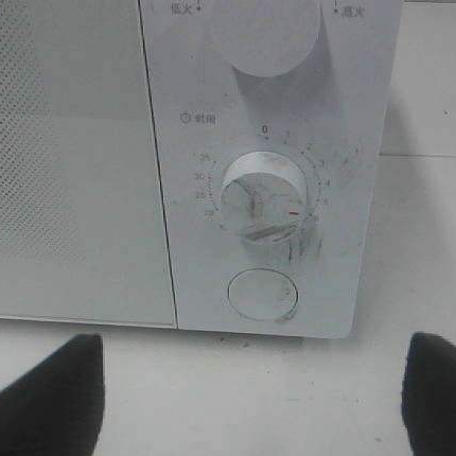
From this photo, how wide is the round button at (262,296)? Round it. Close to 4 cm.
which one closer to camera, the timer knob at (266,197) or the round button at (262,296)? That's the timer knob.
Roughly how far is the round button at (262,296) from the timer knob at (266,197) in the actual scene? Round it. The distance is about 7 cm.
